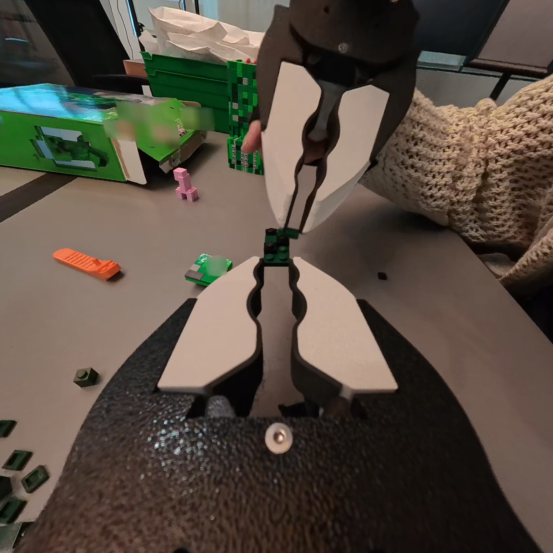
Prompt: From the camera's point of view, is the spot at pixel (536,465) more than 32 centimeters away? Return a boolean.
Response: false

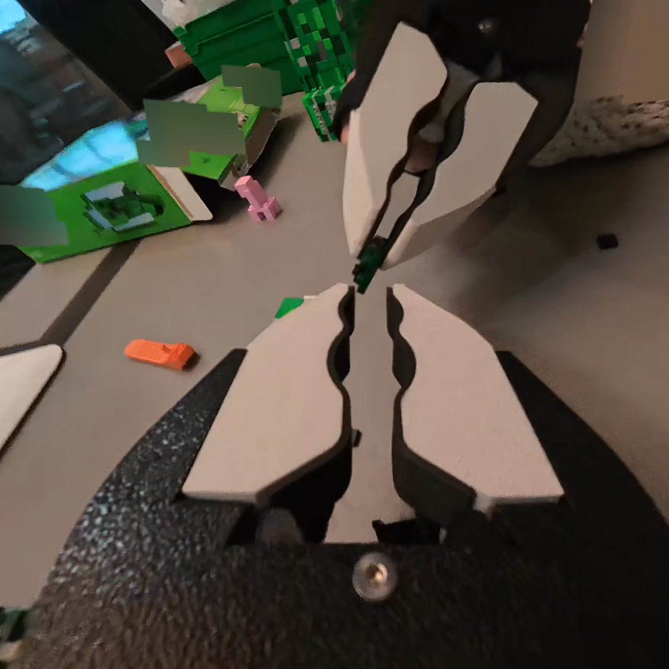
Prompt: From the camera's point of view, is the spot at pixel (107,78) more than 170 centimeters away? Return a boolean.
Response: false

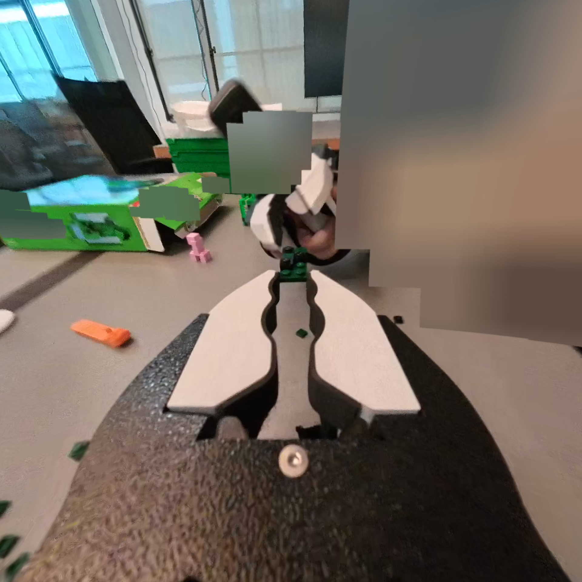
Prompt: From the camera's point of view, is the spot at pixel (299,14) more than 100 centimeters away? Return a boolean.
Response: true

